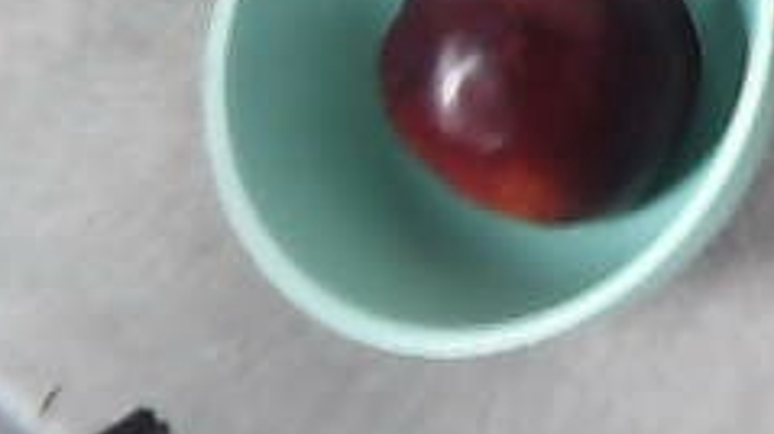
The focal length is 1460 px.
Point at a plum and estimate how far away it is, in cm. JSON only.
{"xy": [535, 59], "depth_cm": 26.3}
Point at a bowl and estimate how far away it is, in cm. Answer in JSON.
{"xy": [286, 108], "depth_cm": 31.6}
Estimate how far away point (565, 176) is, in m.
0.272
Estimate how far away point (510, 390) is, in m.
0.315
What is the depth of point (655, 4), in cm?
28.5
